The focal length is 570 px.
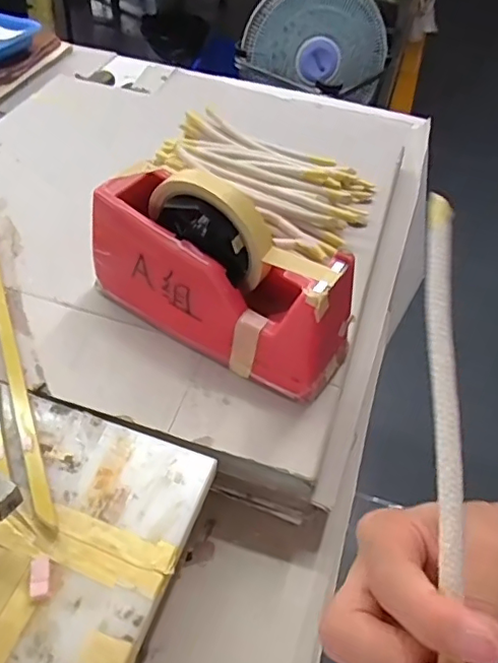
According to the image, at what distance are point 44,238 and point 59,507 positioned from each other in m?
0.26

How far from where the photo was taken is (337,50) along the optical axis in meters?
1.50

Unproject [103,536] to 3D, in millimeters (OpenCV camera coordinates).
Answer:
(-86, 121, 338)

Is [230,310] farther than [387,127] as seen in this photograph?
No

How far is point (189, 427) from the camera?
393mm

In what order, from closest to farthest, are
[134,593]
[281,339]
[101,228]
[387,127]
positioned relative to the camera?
1. [134,593]
2. [281,339]
3. [101,228]
4. [387,127]

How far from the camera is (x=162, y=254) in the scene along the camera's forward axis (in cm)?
39.4

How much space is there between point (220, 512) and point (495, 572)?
0.22 metres

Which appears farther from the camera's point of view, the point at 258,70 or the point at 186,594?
the point at 258,70

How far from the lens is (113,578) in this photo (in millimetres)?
324

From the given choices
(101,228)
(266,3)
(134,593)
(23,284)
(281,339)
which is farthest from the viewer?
(266,3)

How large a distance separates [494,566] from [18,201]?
0.49 meters

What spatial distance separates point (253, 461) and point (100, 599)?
124 mm

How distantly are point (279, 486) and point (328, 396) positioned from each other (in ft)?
0.24

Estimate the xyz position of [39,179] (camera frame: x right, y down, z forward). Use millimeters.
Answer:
(-215, -156, 579)

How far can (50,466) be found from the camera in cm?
36.5

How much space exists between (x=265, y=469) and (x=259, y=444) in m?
0.02

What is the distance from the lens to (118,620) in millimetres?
309

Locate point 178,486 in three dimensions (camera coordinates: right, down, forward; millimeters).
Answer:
(-45, 99, 363)

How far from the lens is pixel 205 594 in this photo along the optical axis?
382 mm

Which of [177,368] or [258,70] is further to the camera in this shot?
[258,70]

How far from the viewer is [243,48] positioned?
1.53m

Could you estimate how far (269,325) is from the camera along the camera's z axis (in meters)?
0.39
